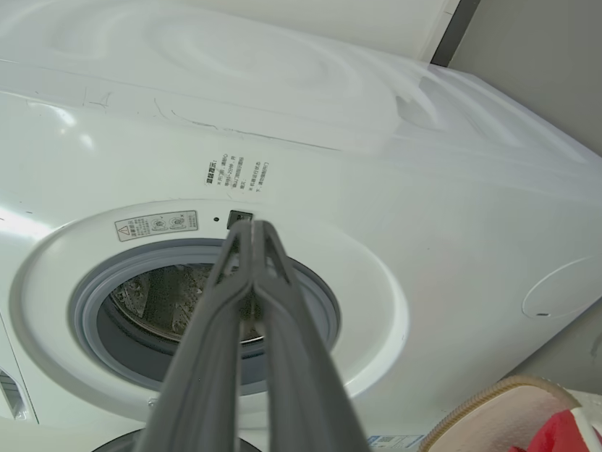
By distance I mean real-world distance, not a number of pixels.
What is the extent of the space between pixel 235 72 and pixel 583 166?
429 mm

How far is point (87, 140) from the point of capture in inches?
9.67

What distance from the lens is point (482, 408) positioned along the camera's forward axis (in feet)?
1.57

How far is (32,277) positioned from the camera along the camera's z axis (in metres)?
0.35

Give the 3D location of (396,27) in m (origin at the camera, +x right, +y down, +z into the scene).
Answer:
(0.217, -0.453, 0.820)

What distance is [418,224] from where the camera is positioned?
0.35 meters

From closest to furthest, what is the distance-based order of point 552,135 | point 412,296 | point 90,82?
point 90,82 → point 412,296 → point 552,135

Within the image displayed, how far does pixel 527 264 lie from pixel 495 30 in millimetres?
572

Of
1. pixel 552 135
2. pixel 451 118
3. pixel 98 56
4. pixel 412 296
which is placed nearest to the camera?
pixel 98 56

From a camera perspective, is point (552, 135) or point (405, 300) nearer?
point (405, 300)

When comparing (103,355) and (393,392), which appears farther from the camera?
(393,392)

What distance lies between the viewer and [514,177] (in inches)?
13.96

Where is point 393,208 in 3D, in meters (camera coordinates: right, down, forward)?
(0.082, -0.016, 0.332)

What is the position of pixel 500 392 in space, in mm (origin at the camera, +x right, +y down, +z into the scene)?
(230, 193, 449)

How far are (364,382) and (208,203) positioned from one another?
391 mm

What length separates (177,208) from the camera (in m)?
0.32

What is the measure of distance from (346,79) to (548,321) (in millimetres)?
411

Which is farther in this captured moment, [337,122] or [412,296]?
[412,296]

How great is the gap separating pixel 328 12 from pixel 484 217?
63.1 cm

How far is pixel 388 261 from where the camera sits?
37.6 cm

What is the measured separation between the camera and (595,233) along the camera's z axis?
39.7 cm

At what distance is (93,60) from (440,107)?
1.418 feet

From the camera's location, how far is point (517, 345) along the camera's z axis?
531 millimetres
